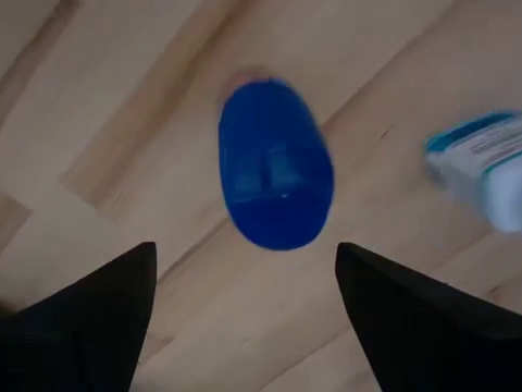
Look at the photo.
<question>how far left-right is the blue-edged label at (x=501, y=145) relative to the hand
[mm]</question>
<answer>Close to 127 millimeters right.</answer>
<question>Does the hand have to go higher or lower in its camera image to point at the blue-edged label at (x=501, y=145)?</question>
<answer>Shift up.</answer>
<question>How far does the TCP still need to travel forward to reach the level of the blue-edged label at (x=501, y=145)? [mm]</question>
<answer>Around 71 millimeters forward.</answer>
